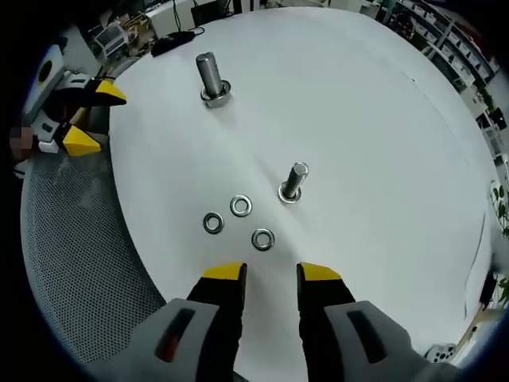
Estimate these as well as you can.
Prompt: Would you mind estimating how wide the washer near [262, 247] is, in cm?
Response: 2.0 centimeters.

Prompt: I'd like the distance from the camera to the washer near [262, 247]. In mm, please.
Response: 138 millimeters.

